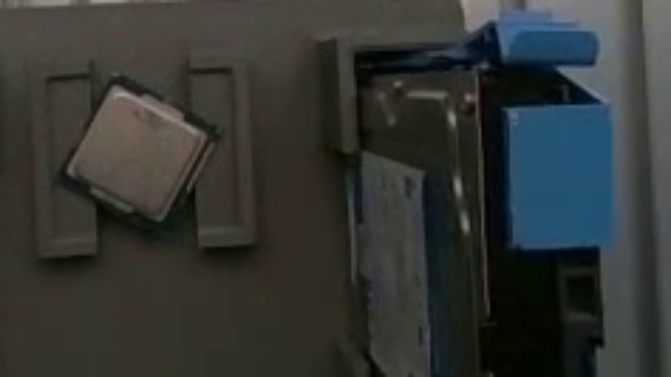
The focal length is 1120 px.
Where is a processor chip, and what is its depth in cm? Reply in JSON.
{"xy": [140, 157], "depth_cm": 33.4}
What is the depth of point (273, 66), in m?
0.349
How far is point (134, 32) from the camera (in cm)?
34.5
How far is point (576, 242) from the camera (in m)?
0.203
